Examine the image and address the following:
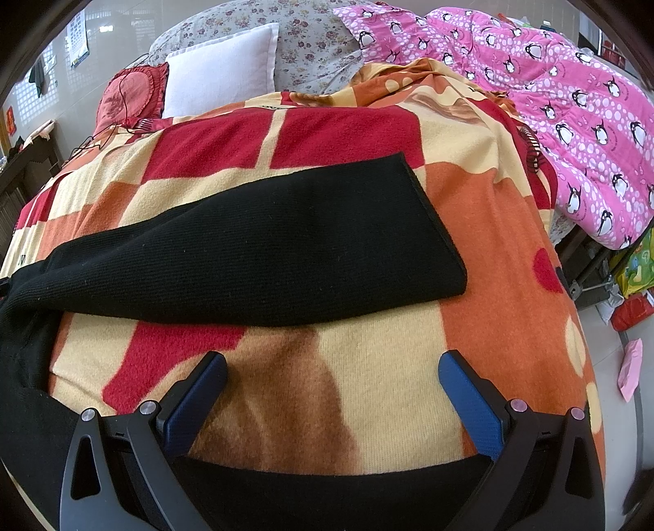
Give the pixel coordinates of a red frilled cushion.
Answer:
[131, 98]

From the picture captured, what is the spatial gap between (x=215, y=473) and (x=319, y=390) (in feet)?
0.20

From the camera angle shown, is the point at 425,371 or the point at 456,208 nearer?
the point at 425,371

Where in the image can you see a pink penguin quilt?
[572, 123]

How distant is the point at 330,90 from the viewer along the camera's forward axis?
587mm

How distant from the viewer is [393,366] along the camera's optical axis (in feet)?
0.36

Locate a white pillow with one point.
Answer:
[225,74]

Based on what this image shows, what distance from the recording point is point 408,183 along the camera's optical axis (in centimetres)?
14.4

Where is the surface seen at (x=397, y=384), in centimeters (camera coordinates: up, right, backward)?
(-4.7, 2.9, -10.4)

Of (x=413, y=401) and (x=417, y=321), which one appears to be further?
(x=417, y=321)

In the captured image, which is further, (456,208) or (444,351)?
(456,208)

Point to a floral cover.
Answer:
(311,45)

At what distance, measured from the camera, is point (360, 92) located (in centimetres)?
42.5

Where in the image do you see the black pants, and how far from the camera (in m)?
(262,245), 0.122 m

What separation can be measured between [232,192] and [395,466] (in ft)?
0.56

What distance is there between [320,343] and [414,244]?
7.1 cm

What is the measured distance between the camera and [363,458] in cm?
8.5

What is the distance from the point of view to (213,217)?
4.88 inches

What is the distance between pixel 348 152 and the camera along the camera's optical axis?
18.1 centimetres

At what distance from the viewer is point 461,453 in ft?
0.27

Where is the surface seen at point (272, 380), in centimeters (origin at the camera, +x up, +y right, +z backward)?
(-4.5, -2.7, -10.4)

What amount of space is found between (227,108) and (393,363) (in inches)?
23.38
